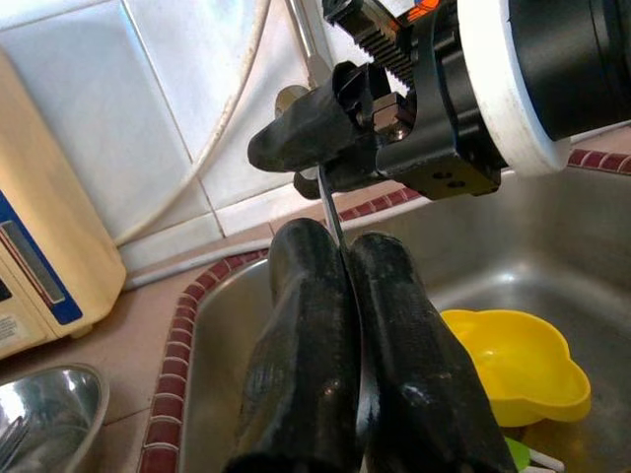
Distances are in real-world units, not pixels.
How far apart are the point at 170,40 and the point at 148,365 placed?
1.094 feet

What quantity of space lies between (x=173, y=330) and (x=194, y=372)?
4.4 cm

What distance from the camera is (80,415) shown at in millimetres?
234

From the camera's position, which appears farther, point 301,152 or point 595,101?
point 301,152

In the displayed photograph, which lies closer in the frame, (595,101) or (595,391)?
(595,101)

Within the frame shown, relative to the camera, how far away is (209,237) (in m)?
0.484

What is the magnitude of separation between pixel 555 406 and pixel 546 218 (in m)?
0.224

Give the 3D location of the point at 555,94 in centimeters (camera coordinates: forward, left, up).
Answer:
(9.4, -5.7, 3.5)

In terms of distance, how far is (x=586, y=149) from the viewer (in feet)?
1.299

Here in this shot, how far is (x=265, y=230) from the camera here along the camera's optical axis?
468 millimetres

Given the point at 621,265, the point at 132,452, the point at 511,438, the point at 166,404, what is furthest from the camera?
the point at 621,265

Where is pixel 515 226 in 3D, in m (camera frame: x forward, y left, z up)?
(0.445, -0.225, 0.014)

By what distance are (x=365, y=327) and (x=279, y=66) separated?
0.436 meters

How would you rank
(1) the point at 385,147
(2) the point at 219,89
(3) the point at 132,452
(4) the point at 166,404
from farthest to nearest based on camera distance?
1. (2) the point at 219,89
2. (4) the point at 166,404
3. (3) the point at 132,452
4. (1) the point at 385,147

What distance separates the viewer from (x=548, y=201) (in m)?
0.418

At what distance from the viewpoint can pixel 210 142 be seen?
445 millimetres

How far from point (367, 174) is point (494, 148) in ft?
0.166

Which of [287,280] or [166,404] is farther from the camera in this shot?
[166,404]

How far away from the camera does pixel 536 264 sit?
448 millimetres

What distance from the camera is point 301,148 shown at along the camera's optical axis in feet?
0.491

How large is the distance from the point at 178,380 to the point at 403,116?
231mm

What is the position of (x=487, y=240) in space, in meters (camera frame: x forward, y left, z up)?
(0.455, -0.198, -0.003)

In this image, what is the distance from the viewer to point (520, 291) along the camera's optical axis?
0.451 meters
